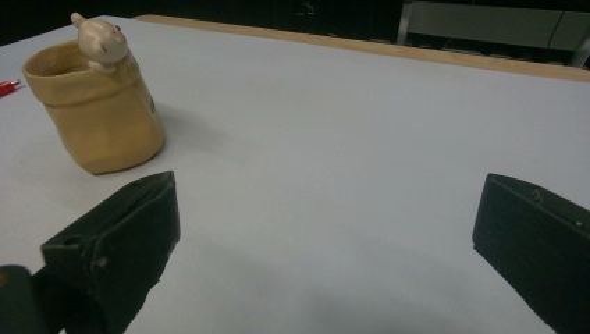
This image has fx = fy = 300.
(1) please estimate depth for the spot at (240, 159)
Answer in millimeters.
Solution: ~239 mm.
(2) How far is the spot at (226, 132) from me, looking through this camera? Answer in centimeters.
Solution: ~26.7 cm.
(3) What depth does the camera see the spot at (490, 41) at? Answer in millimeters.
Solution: ~1457 mm.
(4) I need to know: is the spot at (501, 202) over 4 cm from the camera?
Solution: Yes.
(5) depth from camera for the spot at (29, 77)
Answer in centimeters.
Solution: ~18.6 cm.
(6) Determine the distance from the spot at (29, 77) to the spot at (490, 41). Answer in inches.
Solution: ~70.1 in.
